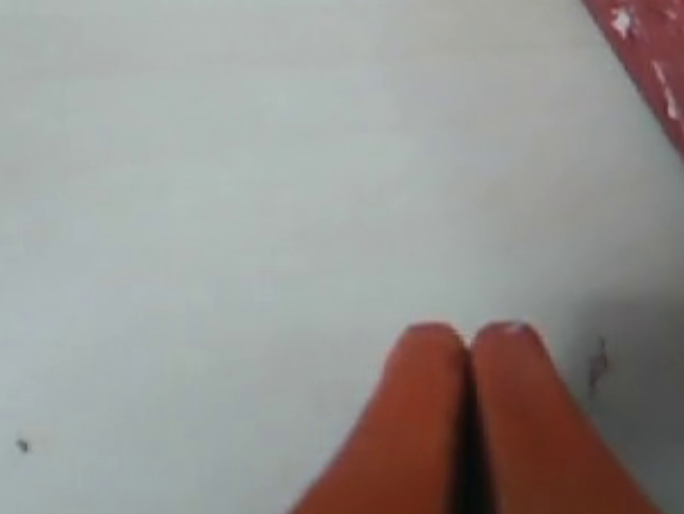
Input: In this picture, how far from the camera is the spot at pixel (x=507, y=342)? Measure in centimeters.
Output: Maybe 11.1 cm.
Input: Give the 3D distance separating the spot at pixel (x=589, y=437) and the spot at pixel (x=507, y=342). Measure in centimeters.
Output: It's about 2.0 cm.
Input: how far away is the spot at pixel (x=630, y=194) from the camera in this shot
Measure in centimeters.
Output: The spot at pixel (x=630, y=194) sits about 17.5 cm away.
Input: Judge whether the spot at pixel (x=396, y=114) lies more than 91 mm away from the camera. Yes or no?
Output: yes
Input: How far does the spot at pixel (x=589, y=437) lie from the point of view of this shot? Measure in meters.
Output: Roughly 0.093 m from the viewpoint.
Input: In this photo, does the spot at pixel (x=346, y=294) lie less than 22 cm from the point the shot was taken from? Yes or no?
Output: yes
